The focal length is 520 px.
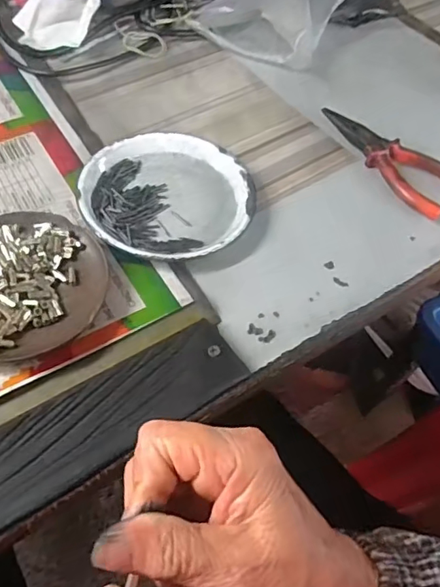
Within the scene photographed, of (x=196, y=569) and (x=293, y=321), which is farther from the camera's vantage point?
(x=293, y=321)

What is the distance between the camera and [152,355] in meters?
0.33

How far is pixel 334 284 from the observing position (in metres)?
0.38

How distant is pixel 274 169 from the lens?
444 millimetres

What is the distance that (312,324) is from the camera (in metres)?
0.36

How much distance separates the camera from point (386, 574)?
22.9cm

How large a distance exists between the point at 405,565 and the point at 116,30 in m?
0.53

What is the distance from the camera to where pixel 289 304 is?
37.0cm

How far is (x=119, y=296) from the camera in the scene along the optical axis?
355 millimetres

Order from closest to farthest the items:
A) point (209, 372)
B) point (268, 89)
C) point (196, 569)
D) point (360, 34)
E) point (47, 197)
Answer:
point (196, 569)
point (209, 372)
point (47, 197)
point (268, 89)
point (360, 34)

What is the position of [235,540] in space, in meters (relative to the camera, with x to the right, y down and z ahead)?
(0.006, 0.094, 0.204)

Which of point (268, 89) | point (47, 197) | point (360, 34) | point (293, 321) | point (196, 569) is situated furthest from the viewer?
point (360, 34)

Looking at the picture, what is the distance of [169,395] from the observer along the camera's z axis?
314 millimetres

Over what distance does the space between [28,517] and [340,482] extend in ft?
1.18

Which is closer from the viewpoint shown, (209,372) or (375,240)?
(209,372)

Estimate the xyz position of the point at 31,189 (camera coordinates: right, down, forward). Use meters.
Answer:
(-0.150, -0.082, 0.401)

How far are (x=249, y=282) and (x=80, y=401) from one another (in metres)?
0.14

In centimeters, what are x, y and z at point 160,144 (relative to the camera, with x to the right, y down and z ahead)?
(-5.1, -12.7, 43.6)

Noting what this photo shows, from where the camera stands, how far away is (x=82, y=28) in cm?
51.3

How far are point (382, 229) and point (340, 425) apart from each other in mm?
712

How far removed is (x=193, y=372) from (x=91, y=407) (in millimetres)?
64

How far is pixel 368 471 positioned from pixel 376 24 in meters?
0.81
